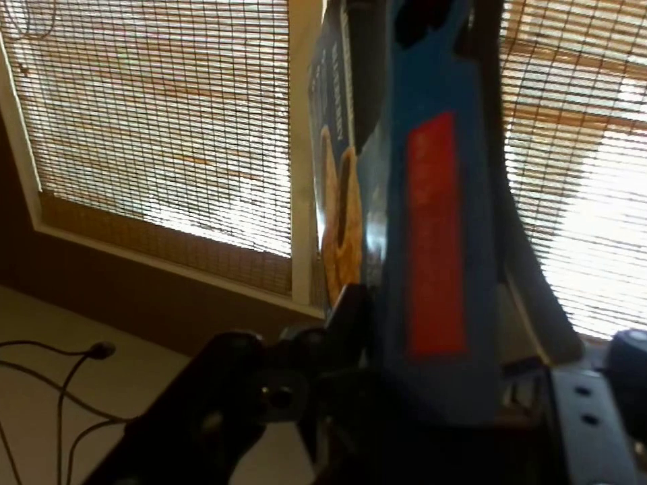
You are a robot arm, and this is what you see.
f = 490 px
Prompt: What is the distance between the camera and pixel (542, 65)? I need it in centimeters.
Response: ~113.9cm

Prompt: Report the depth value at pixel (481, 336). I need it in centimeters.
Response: ~10.0cm

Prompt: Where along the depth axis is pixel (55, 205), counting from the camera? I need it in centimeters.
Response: ~197.7cm

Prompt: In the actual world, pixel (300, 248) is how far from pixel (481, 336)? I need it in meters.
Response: ~1.432m

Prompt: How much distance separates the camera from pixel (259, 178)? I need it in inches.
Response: ~61.5in

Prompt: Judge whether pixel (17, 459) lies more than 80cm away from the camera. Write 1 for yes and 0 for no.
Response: 1

